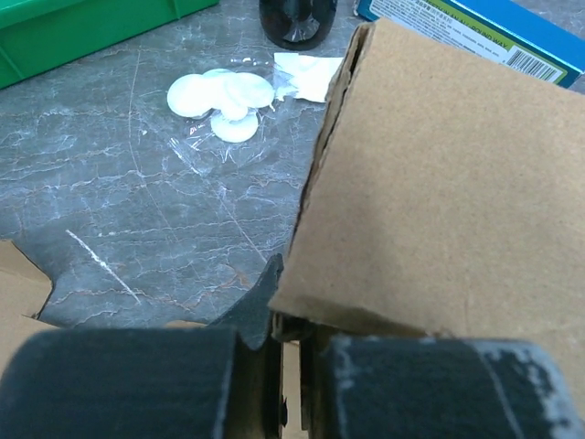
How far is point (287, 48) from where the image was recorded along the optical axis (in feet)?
0.997

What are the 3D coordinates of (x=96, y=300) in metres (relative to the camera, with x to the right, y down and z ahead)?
(-0.122, 0.048, 0.214)

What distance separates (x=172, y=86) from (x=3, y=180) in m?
0.128

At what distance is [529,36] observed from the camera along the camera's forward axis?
0.903 feet

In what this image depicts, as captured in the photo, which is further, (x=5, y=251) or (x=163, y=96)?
(x=163, y=96)

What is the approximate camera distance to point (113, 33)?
27.4 centimetres

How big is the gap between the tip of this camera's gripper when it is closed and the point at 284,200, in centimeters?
11.0

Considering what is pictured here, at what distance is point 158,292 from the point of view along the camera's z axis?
8.68 inches

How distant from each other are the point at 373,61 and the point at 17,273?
236mm

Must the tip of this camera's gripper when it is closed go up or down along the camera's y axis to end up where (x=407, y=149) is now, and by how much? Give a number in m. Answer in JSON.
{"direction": "up", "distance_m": 0.033}

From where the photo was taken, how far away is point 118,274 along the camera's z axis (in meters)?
0.222

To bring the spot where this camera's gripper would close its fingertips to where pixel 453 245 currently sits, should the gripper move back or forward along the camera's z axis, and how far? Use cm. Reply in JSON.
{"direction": "back", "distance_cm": 8.6}

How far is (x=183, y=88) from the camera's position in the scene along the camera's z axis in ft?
0.840

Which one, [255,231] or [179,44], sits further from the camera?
[179,44]

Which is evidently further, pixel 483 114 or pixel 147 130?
pixel 147 130

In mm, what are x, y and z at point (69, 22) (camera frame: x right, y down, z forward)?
(-157, -136, 244)

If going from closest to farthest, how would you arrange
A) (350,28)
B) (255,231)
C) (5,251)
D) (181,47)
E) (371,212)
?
(371,212) < (5,251) < (255,231) < (181,47) < (350,28)

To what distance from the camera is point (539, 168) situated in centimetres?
6.9

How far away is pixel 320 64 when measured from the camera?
29.7 centimetres

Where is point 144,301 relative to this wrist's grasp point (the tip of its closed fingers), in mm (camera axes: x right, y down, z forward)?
(-91, 30, 68)

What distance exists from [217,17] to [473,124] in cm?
30.5

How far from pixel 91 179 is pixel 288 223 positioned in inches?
5.41

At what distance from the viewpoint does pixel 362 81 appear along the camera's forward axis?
0.072 meters

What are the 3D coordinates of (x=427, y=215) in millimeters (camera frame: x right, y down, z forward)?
(23, -1, 64)

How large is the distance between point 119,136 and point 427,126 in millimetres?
246

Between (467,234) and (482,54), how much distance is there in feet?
0.978

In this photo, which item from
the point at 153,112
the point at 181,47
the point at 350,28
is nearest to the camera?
the point at 153,112
